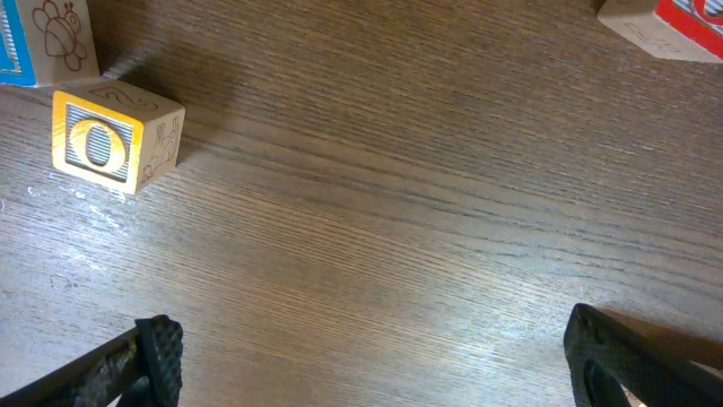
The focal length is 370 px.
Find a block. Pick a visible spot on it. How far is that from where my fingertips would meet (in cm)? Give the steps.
Where the fingertips would meet: pixel (358, 334), depth: about 9.5 cm
Block: pixel (116, 123), depth: about 12.4 cm
Forward = object depth - fingertip depth = 12.4 - 9.5 = 2.9 cm
Right of the fingertips: about -8.3 cm
Down from the fingertips: about -6.1 cm
Distance = sqrt(forward^2 + right^2 + down^2) = sqrt(2.9^2 + (-8.3)^2 + (-6.1)^2) = 10.7 cm
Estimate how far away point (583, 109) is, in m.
0.143
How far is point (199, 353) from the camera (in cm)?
21.2
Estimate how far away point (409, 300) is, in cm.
18.7
